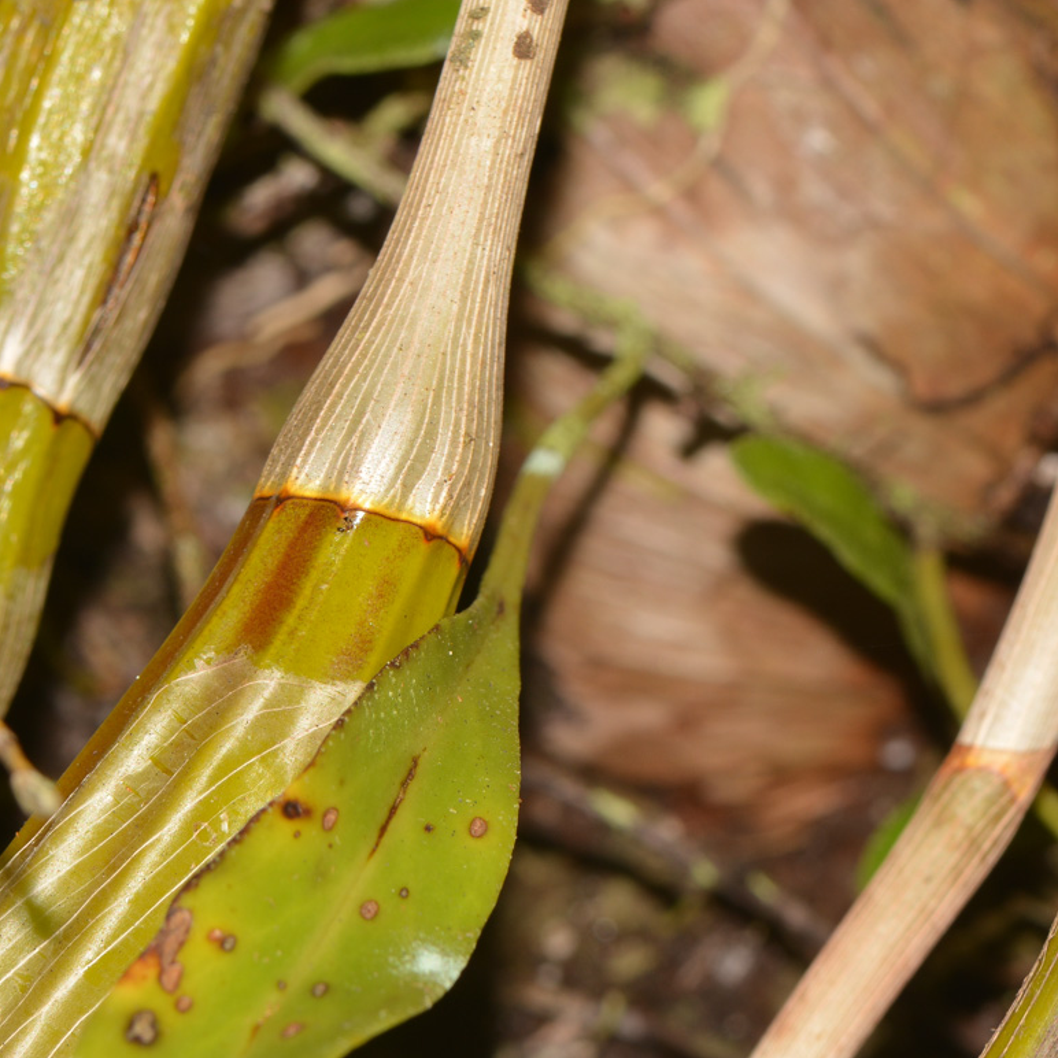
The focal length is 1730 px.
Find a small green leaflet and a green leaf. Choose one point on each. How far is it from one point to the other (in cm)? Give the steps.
Small green leaflet: pixel (862, 548), depth: about 13.3 cm
Green leaf: pixel (369, 39), depth: about 13.0 cm
Offset in the image plane: about 5.4 cm
Depth offset = 13.3 - 13.0 = 0.3 cm
Distance = sqrt(offset in the image plane^2 + depth offset^2) = sqrt(5.4^2 + 0.3^2) = 5.4 cm
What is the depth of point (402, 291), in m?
0.100
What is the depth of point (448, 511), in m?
0.101
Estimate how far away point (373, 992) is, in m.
0.087
